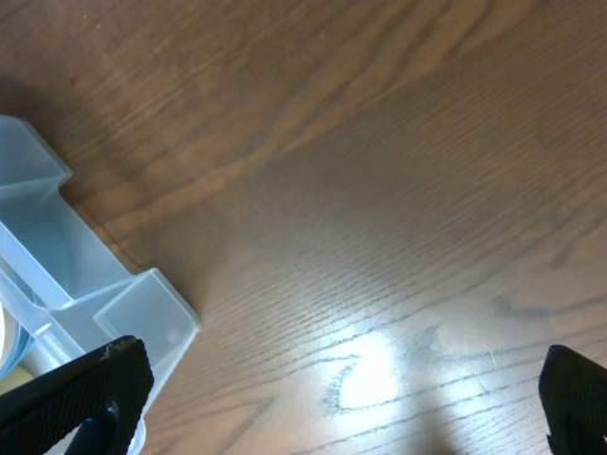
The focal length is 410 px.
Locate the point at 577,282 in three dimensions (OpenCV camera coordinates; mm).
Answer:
(213, 43, 300)

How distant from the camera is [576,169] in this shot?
0.933 feet

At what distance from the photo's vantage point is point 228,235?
344mm

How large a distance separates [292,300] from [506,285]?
0.173 m

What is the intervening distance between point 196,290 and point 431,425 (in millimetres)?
234

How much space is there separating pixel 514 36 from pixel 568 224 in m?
0.144

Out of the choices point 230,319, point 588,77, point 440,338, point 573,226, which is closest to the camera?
point 588,77

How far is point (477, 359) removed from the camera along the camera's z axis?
0.327m

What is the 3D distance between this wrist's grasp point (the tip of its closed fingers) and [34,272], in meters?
0.230

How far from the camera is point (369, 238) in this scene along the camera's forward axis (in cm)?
32.3

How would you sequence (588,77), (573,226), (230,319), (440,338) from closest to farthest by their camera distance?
(588,77)
(573,226)
(440,338)
(230,319)

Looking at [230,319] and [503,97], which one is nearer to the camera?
[503,97]

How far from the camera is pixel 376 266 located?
0.327 meters

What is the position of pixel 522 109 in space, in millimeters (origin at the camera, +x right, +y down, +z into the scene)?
(159, -86, 283)

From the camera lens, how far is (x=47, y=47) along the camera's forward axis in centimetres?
33.8

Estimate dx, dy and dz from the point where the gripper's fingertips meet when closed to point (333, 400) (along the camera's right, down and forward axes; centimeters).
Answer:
(1.8, 11.7, 26.3)

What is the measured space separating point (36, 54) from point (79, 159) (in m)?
0.086

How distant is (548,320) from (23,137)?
0.436 m

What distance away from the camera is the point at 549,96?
278 millimetres

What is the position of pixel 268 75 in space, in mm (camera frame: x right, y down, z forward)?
(-25, -115, 311)

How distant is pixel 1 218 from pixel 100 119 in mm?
113

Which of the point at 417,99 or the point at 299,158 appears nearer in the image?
the point at 417,99

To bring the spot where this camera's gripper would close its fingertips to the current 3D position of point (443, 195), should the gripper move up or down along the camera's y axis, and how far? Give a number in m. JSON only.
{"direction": "up", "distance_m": 0.059}

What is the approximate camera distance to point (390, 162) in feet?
1.011

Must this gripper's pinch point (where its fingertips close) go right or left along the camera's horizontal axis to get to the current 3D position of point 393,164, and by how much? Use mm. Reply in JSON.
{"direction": "right", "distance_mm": 61}

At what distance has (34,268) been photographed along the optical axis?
0.838 feet
